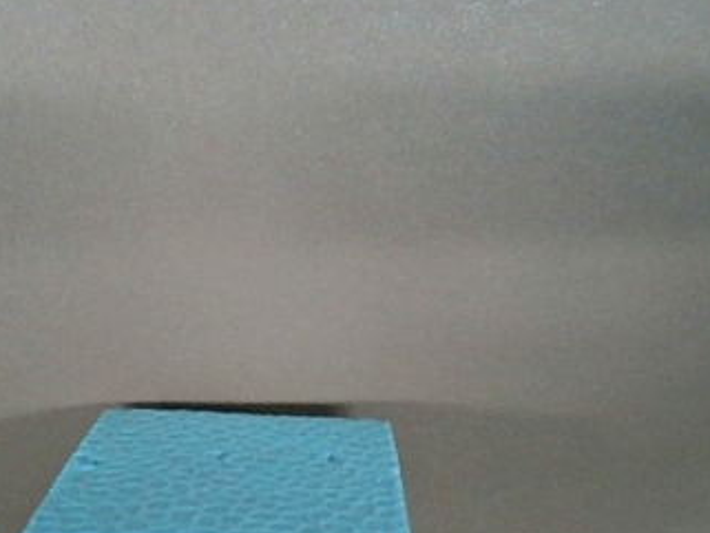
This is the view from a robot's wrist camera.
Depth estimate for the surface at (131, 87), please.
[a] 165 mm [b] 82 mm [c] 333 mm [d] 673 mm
a
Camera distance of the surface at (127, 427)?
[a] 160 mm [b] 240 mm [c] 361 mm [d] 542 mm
a
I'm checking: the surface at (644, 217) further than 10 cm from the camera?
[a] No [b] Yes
b
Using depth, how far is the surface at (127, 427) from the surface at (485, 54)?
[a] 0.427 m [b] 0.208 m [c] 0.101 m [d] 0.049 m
c
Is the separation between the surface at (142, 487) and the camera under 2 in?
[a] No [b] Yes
a
